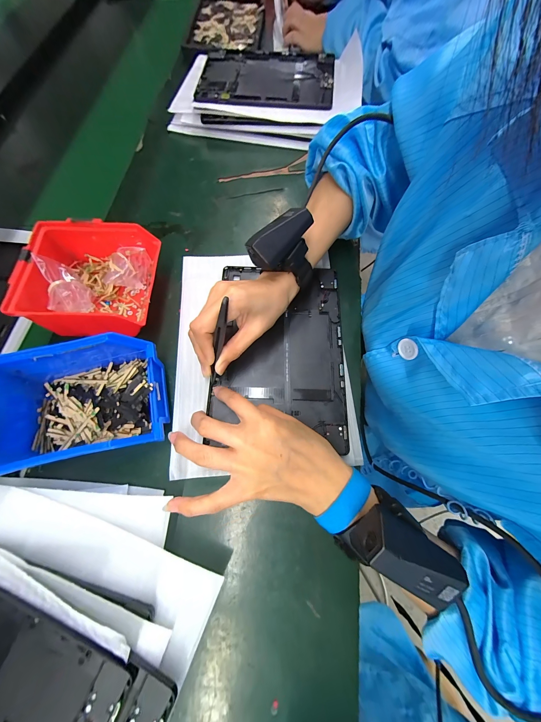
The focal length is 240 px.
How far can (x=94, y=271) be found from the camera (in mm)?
318

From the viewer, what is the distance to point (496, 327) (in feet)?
0.54

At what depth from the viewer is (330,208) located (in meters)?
0.28

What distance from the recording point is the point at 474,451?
0.567 feet

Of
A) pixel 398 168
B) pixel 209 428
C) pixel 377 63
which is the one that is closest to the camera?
pixel 209 428

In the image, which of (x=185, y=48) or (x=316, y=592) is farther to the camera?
(x=185, y=48)

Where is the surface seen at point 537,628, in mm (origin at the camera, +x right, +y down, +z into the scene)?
(184, 184, 164)

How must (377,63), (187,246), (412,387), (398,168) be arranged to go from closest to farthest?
(412,387) → (398,168) → (187,246) → (377,63)

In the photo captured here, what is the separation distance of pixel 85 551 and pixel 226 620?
14.0cm

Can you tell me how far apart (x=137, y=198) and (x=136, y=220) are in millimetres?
40

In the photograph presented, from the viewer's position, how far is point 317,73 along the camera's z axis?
17.20 inches

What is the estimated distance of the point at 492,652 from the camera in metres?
0.16

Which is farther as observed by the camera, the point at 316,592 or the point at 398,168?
the point at 398,168

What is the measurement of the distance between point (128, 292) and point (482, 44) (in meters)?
0.39

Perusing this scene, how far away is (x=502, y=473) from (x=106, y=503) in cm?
30.8

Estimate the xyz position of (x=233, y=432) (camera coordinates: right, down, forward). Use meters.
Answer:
(-0.032, 0.062, 0.206)

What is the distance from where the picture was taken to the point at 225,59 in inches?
17.66

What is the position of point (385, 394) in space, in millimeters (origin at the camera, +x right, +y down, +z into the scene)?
(123, 36, 254)

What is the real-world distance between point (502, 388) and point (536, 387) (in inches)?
0.53

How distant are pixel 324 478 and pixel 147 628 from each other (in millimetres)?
178

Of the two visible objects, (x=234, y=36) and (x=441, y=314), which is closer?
(x=441, y=314)

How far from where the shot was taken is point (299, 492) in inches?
7.85

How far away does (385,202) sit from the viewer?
27.3 cm
